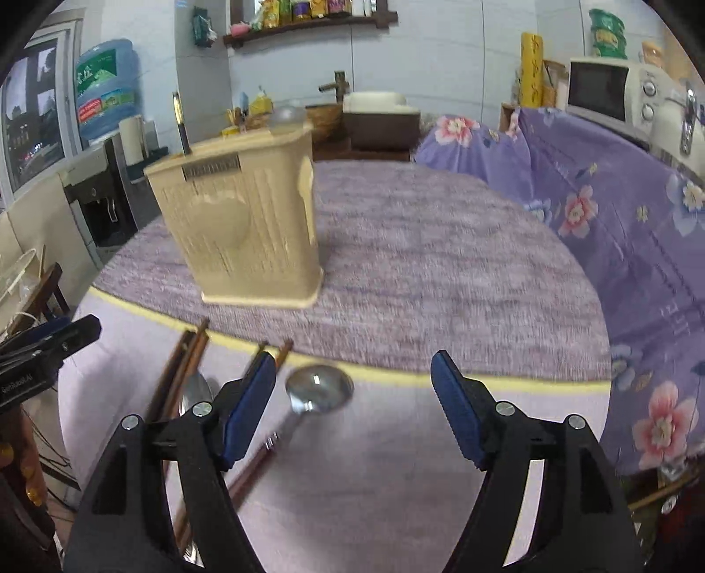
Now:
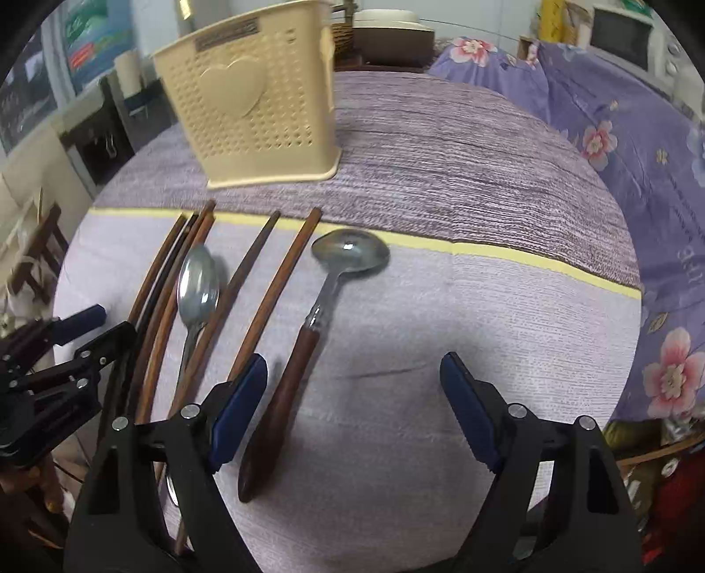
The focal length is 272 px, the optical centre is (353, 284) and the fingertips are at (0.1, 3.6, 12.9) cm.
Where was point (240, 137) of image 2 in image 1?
[229, 263]
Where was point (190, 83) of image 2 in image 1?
[181, 208]
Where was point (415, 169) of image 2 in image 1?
[391, 294]
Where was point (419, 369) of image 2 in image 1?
[384, 492]
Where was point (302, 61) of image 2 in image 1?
[282, 201]
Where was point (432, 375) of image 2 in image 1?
[395, 495]
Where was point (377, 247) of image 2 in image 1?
[341, 382]
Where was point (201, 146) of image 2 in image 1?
[194, 265]
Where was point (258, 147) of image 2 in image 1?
[246, 273]
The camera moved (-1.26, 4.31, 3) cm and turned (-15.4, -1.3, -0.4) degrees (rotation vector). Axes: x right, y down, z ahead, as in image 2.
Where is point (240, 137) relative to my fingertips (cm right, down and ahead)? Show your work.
Same point in image 1: (229, 263)
Lens distortion: too large to triangulate
Depth ≈ 18.7 cm
Right of the camera ≈ -9.4 cm
Down from the camera ≈ -12.1 cm
From the fingertips = (right, down, depth) − fingertips = (-9.4, -12.1, 18.7) − (0.1, 3.6, 12.9) = (-9.5, -15.7, 5.8) cm
Would the fingertips close on that exact spot? no
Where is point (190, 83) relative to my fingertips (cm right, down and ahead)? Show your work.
Same point in image 1: (181, 208)
Lens distortion: too large to triangulate
Depth ≈ 13.7 cm
Right of the camera ≈ -12.6 cm
Down from the camera ≈ -15.5 cm
From the fingertips = (right, down, depth) − fingertips = (-12.6, -15.5, 13.7) − (0.1, 3.6, 12.9) = (-12.7, -19.1, 0.8) cm
Would the fingertips close on that exact spot? no
